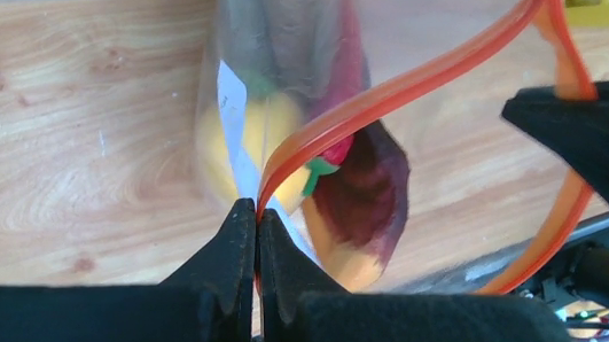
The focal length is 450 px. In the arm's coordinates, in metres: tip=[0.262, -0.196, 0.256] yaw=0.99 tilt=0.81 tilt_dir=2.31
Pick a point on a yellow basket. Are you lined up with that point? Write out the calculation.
Yellow basket: pixel (592, 2)
Spot straight below the gripper: (191, 153)
Error right in the picture: about 0.366 m
Error up in the picture: about 0.144 m
Picture right, in the arm's axes = (cos(yaw), sin(yaw)) = (cos(0.99), sin(0.99)) = (0.549, 0.836)
Picture up, in the arm's axes = (-sin(yaw), cos(yaw)) = (-0.836, 0.549)
Move = error right * picture right + error up * picture up = 0.366 * (0.549, 0.836) + 0.144 * (-0.836, 0.549) = (0.081, 0.385) m
New position = tip + move = (0.262, -0.196) + (0.081, 0.385) = (0.343, 0.189) m
Length of the move = sqrt(0.081^2 + 0.385^2) = 0.393 m
Lined up (within 0.02 m)? 0.393 >= 0.02, so no
